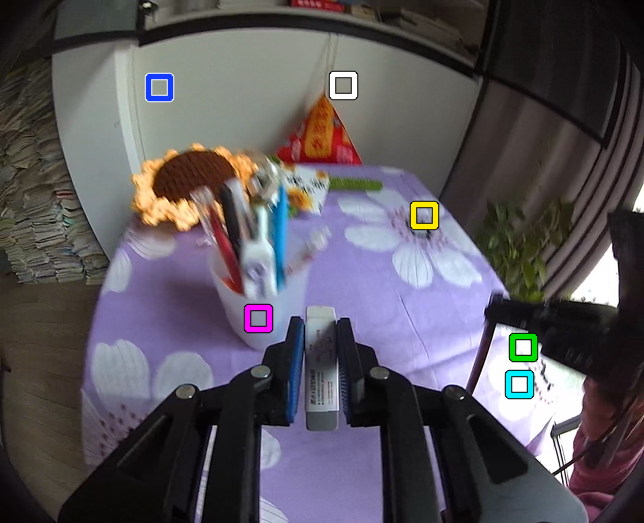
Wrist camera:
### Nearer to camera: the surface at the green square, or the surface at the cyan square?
the surface at the cyan square

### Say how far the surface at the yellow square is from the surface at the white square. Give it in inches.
roughly 16.7 inches

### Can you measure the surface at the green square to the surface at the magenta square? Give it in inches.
roughly 13.8 inches

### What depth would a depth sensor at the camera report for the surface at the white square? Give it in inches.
roughly 21.1 inches

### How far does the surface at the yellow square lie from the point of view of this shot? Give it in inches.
roughly 16.7 inches

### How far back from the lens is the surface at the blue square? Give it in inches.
roughly 15.5 inches

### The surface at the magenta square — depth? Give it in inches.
roughly 6.9 inches

